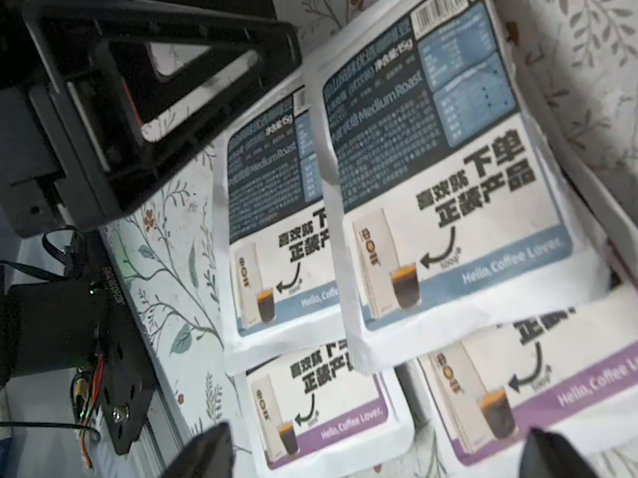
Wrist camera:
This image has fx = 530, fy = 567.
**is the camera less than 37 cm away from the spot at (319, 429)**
Yes.

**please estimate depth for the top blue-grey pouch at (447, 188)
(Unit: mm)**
163 mm.

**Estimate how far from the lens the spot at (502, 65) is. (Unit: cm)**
14.9 cm.

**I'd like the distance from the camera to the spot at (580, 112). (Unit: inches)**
5.8 in.

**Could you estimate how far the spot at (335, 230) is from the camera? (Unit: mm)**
201 mm.

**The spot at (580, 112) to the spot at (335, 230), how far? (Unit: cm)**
9.5 cm.

